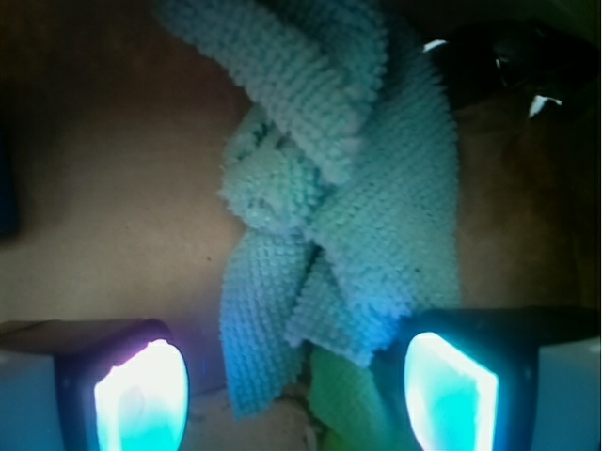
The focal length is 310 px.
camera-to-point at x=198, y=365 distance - 0.080 meters
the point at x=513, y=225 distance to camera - 0.077 meters
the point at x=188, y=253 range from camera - 0.081 meters
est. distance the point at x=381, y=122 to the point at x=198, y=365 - 0.073 meters
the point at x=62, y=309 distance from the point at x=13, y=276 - 0.015 meters
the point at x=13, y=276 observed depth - 0.073 meters
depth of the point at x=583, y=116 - 0.054 meters
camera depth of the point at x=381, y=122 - 0.059 meters
